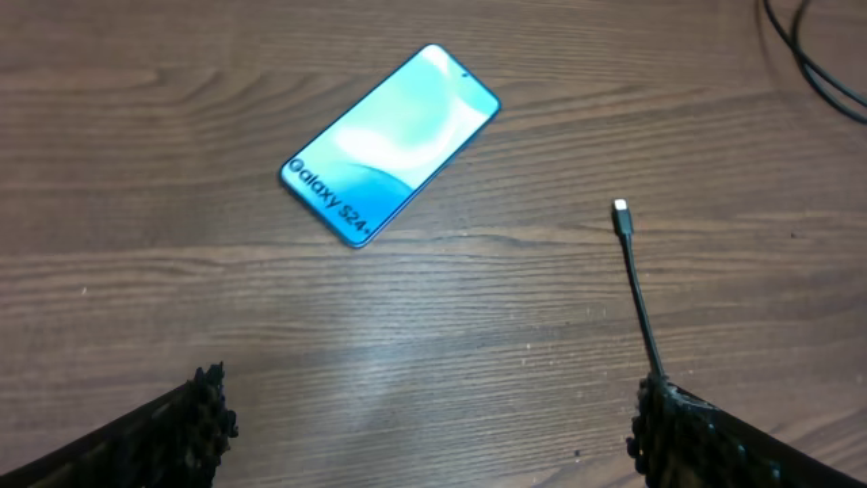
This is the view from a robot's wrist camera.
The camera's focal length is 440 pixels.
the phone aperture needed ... 0.072 m.
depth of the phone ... 0.298 m.
